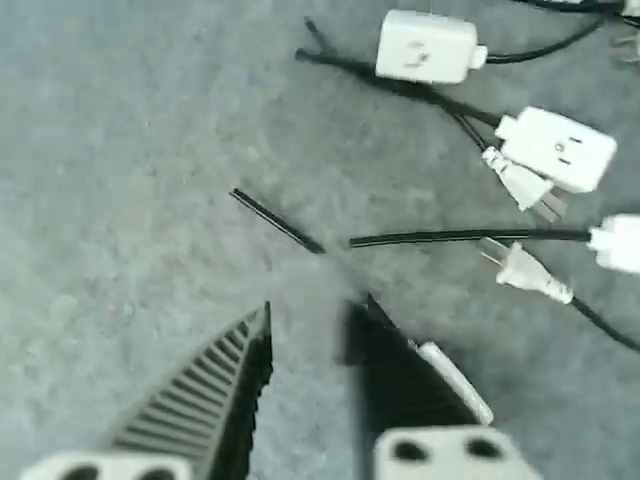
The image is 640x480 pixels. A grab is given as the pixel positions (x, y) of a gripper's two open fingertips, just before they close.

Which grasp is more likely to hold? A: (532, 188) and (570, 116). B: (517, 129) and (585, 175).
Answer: A

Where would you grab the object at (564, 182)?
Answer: [[522, 194], [567, 104]]

